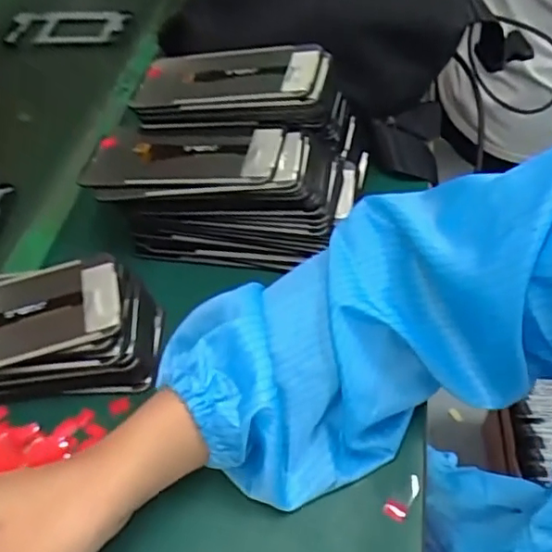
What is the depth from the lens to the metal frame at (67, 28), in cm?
72.2
